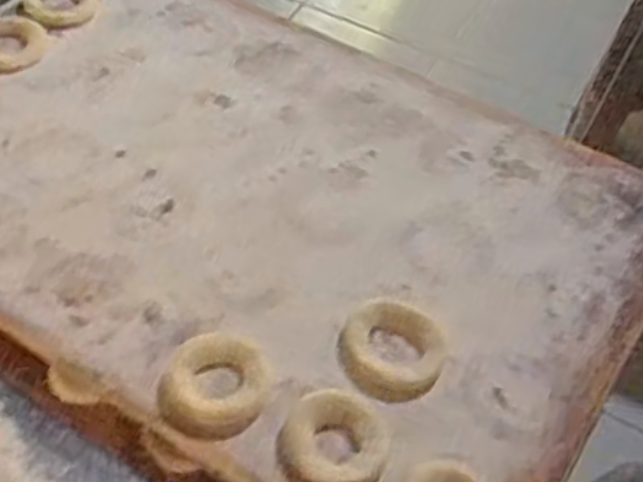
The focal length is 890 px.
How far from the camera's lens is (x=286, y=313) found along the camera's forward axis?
62.9cm

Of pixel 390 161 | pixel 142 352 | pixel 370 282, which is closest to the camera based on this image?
pixel 142 352

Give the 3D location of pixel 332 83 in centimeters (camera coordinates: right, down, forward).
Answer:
(0.8, -13.8, 79.1)

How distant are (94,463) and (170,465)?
0.050 m

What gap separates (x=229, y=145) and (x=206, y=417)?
25.3cm

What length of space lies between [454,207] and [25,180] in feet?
1.120

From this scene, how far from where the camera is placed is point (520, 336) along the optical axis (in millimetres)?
653

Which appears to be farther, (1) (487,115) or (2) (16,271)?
(1) (487,115)

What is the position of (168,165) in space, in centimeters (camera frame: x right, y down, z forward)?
(-12.2, -6.0, 70.2)

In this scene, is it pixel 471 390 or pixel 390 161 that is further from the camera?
pixel 390 161

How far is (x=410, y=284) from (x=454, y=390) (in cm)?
9.2

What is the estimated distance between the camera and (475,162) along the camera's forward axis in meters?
0.765

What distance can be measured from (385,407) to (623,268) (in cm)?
23.7

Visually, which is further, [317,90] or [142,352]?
[317,90]

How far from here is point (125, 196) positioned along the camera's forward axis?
68.0 cm

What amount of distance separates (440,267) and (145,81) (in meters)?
0.300

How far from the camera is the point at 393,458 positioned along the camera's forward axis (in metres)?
0.565

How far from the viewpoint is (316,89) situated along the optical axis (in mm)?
785

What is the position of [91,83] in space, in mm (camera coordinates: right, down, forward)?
(-198, -137, 751)

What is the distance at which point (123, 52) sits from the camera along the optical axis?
0.782 meters

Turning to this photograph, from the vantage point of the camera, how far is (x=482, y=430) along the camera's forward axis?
0.601m

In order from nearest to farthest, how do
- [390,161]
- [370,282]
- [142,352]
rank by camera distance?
[142,352] → [370,282] → [390,161]

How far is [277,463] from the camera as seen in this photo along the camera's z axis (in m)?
0.557
